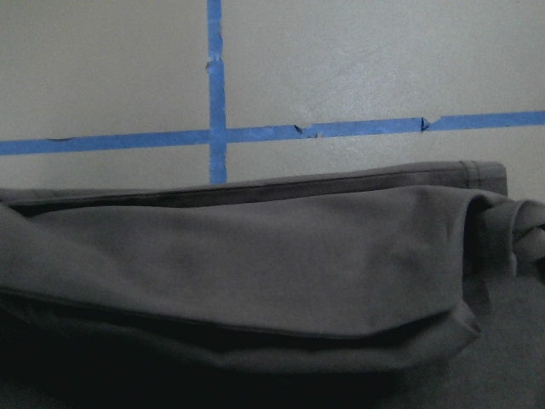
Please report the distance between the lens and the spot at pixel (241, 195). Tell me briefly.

It's 21.5 centimetres away.

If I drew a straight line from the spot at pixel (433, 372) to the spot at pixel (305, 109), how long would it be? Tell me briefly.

Straight line: 16.0 centimetres.

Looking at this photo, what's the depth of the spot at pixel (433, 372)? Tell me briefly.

About 18.3 centimetres from the camera.

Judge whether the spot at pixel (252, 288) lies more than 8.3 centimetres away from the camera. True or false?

True

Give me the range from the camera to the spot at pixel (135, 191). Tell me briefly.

About 22.0 centimetres.

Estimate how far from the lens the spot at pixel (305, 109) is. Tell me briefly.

Approximately 24.4 centimetres.

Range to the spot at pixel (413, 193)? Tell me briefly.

About 20.7 centimetres.

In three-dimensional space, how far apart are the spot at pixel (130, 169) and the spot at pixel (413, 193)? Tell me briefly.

It comes to 15.8 centimetres.

